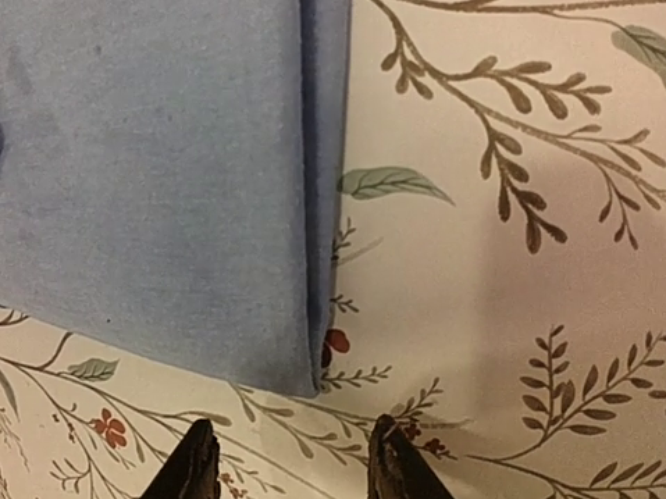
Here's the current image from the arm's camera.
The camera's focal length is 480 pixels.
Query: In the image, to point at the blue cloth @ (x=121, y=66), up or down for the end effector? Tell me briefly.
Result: Up, in its own frame.
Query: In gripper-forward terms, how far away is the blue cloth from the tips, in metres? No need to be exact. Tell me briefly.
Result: Around 0.06 m forward.
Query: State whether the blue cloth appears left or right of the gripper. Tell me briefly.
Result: Left.
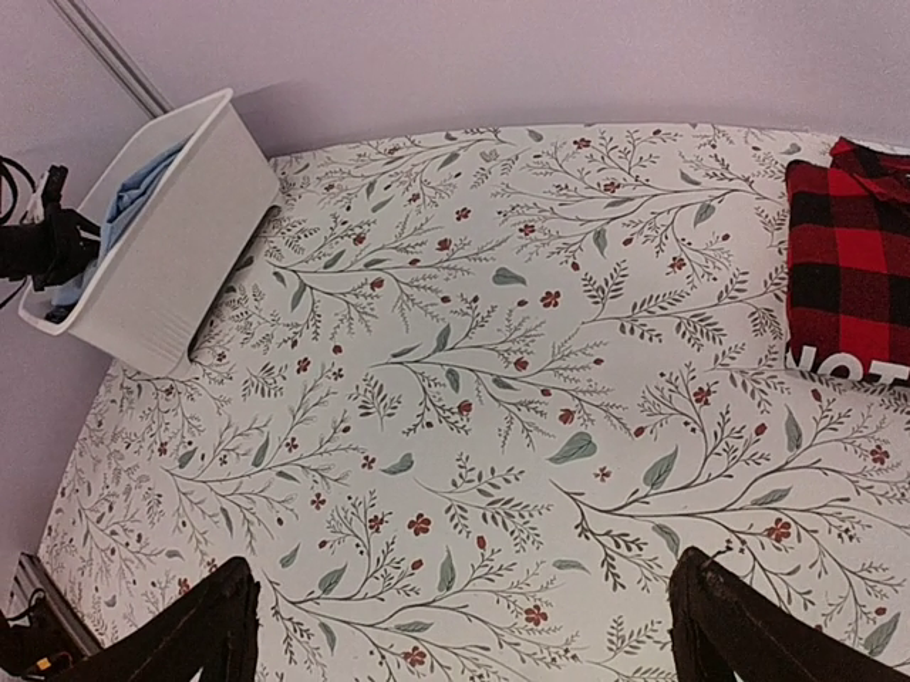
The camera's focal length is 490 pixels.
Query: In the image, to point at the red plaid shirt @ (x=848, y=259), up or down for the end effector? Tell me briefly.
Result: Up, in its own frame.
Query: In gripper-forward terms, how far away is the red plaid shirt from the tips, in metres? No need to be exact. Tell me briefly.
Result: Around 0.19 m forward.
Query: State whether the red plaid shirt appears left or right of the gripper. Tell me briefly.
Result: Right.
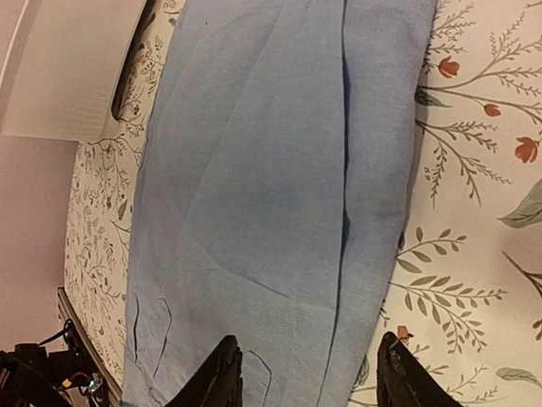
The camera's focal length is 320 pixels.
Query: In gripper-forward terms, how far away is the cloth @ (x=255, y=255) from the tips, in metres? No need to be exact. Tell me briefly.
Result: Around 0.09 m forward.
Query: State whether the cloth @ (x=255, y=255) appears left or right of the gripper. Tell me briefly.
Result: Left.
